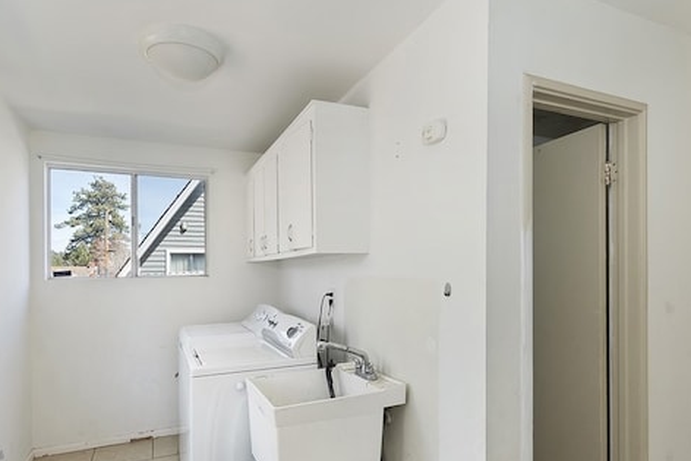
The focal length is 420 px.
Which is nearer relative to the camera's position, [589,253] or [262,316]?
[589,253]

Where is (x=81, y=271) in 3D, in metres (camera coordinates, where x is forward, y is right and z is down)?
(3.32, -2.11, 0.34)

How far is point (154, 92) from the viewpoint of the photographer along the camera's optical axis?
2576 mm

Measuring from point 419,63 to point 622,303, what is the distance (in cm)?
140

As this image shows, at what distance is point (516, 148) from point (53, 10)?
190cm

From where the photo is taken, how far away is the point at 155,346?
3.43 meters

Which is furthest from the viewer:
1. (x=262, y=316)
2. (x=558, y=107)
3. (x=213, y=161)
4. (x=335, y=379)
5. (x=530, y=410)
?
(x=213, y=161)

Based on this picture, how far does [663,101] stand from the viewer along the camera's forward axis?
1.90 m

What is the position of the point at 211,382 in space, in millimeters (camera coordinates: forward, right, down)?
(2035, -672, 769)

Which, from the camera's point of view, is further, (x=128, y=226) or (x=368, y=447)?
(x=128, y=226)

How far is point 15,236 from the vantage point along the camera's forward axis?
2771 mm

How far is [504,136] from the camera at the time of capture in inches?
59.0

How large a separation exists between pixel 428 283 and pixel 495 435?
0.63 m

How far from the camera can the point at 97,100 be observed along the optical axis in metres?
2.66

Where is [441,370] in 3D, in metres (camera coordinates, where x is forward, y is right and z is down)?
(1.65, 0.39, 0.58)

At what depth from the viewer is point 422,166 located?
1.82 metres

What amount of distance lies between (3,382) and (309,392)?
75.5 inches

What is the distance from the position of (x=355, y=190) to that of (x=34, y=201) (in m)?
2.60

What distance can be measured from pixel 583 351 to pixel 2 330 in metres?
3.29

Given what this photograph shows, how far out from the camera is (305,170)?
2252mm

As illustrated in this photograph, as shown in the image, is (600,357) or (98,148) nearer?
(600,357)

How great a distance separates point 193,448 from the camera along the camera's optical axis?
78.6 inches

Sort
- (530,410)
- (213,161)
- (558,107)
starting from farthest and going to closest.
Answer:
1. (213,161)
2. (558,107)
3. (530,410)
